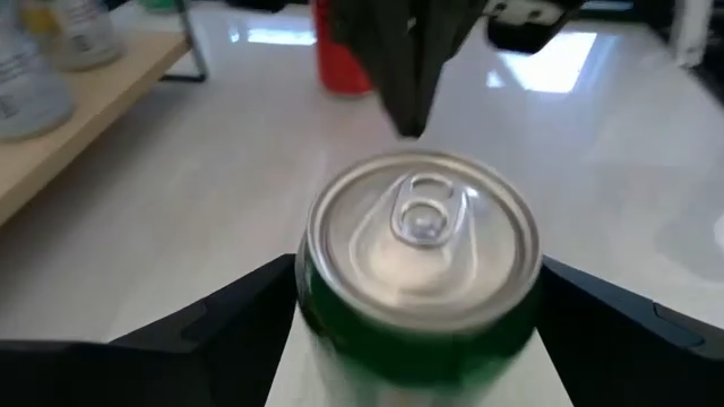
> How much should the hand move in the plane at right angles to the fingers to point right at the canned beverage @ (419,259)?
Adjust 0.002 m to the right and 0.018 m up.
> Is the red can to your left, gripper-wise?
yep
> how far is the red can in front of gripper along the direction its pointing
Estimated 0.255 m.
